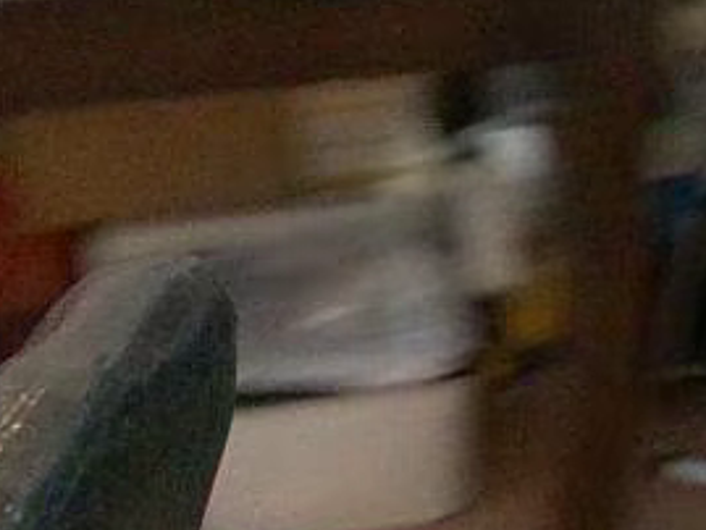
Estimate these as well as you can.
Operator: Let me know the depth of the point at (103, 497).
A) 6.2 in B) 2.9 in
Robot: B)
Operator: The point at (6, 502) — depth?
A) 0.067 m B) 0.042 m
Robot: A)
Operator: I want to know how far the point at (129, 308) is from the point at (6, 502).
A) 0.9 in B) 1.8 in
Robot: A)
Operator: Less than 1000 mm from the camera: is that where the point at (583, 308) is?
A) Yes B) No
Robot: A)
